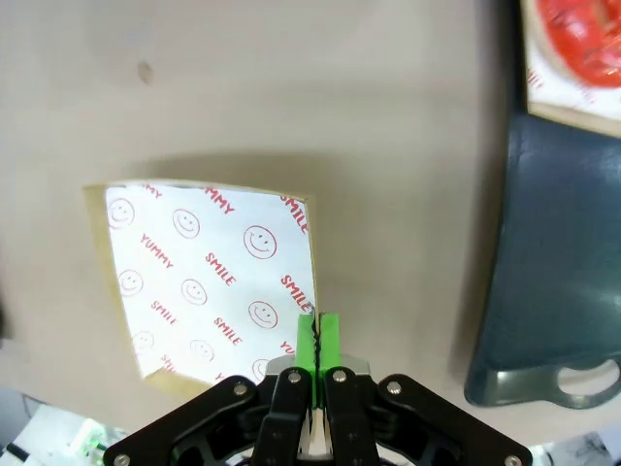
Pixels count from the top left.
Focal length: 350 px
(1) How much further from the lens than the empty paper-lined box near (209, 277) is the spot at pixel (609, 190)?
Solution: 0.025 meters
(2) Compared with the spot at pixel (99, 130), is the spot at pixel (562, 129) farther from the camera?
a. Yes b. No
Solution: b
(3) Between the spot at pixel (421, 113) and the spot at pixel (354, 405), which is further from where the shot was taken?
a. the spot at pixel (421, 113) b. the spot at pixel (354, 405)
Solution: a
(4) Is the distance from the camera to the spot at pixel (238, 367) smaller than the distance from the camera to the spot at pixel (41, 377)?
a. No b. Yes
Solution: b
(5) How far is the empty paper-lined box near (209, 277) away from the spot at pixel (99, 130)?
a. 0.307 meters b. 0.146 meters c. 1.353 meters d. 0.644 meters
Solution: b
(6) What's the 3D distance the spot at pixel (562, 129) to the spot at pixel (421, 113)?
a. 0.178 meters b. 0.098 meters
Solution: b
